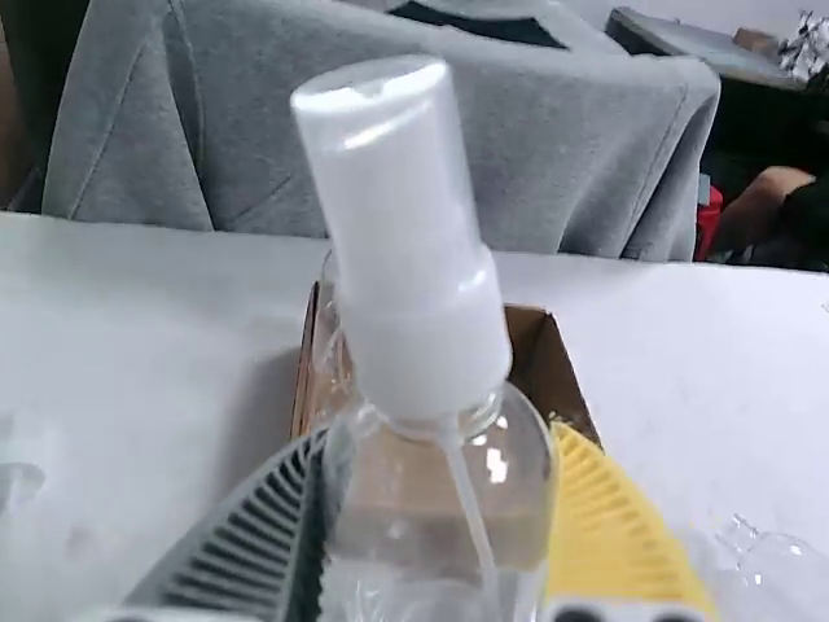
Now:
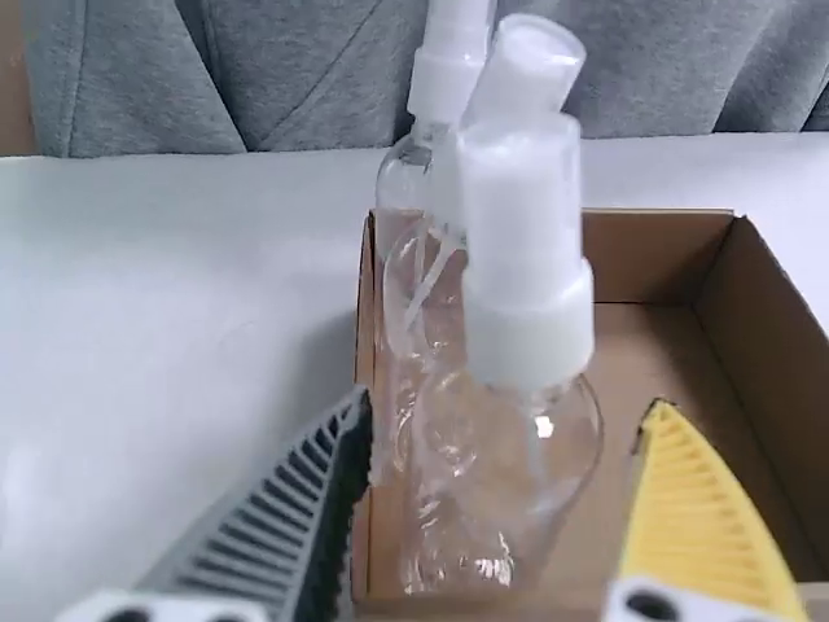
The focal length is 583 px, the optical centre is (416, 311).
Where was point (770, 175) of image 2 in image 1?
[594, 286]
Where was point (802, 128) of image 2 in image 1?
[620, 256]
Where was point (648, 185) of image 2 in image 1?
[508, 285]
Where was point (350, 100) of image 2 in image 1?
[299, 203]
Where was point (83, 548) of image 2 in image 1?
[98, 488]
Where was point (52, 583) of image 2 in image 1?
[77, 507]
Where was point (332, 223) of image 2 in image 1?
[276, 290]
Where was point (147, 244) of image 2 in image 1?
[135, 292]
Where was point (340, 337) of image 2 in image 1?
[277, 370]
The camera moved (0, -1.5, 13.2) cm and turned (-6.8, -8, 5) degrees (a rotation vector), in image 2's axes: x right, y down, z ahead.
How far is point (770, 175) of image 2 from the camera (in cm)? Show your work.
Same point in image 1: (594, 286)
Lens distortion: small
With the camera's turn undone = (594, 286) rotated by (6.8, 8, -5) degrees = (685, 192)
Parallax in x = 685 − 770 = -85 px
Pixels from centre = 685 − 416 = 269 px
Depth = (focal length × move right − pixels from centre × move ahead) / parallax = (583 × 0 − 269 × 13.2) / (-85) = (0 − 3550.8) / (-85) = -3550.8 / (-85) = 41.8 cm
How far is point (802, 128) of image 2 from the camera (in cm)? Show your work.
Same point in image 1: (620, 256)
Lens distortion: small
With the camera's turn undone = (620, 256) rotated by (6.8, 8, -5) degrees = (713, 156)
Parallax in x = 713 − 802 = -89 px
Pixels from centre = 713 − 416 = 297 px
Depth = (focal length × move right − pixels from centre × move ahead) / parallax = (583 × 0 − 297 × 13.2) / (-89) = (0 − 3920.4) / (-89) = -3920.4 / (-89) = 44.0 cm
